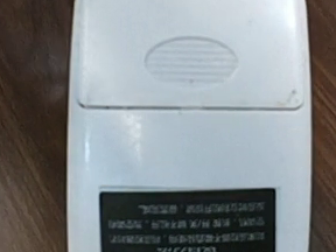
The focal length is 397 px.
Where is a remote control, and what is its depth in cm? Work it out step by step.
Position in the image: (192, 180)
Endpoints: (66, 159), (311, 170)
Apparent size = √((311 − 66)² + (170 − 159)²) = 245 px
Actual size ≈ 5.1 cm
Distance = focal length × actual size ÷ apparent size = 397 × 5.1 ÷ 245 = 8.3 cm
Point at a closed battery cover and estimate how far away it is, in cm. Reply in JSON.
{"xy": [192, 40], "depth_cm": 8.0}
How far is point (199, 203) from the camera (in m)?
0.077
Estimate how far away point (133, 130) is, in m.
0.078
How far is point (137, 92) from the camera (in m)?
0.079
